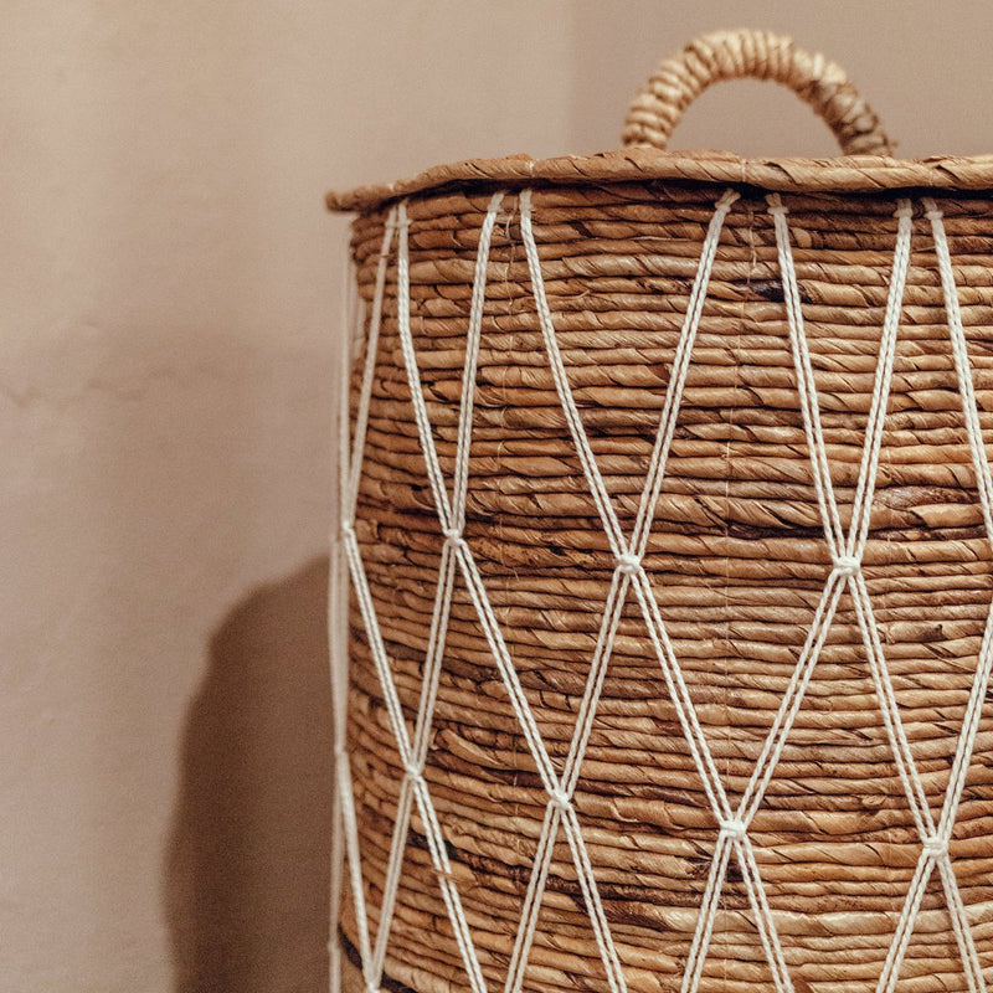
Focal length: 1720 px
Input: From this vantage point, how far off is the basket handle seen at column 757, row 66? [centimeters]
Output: It's about 86.8 centimeters away.
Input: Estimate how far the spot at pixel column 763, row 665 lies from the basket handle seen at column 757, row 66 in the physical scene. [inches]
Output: Looks like 13.2 inches.
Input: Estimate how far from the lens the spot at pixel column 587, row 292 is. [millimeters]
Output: The spot at pixel column 587, row 292 sits about 702 millimeters away.
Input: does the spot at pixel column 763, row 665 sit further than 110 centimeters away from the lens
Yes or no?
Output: No.
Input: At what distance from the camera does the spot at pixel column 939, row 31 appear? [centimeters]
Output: About 97.8 centimeters from the camera.
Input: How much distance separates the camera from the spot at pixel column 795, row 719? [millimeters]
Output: It's about 691 millimeters away.
